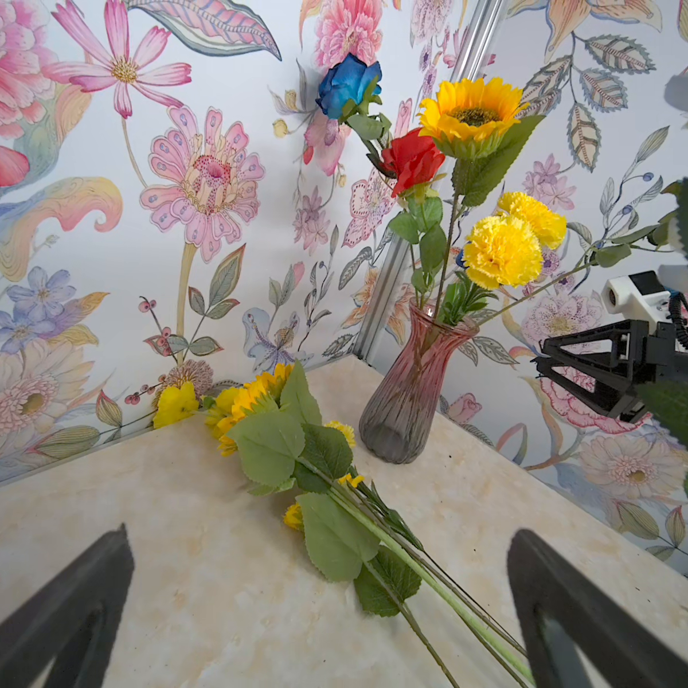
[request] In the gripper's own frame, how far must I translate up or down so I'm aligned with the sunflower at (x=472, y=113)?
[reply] up 9.8 cm
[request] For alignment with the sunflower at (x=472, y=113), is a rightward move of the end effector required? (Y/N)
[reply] Y
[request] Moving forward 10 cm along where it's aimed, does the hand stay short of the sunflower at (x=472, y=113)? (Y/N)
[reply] Y
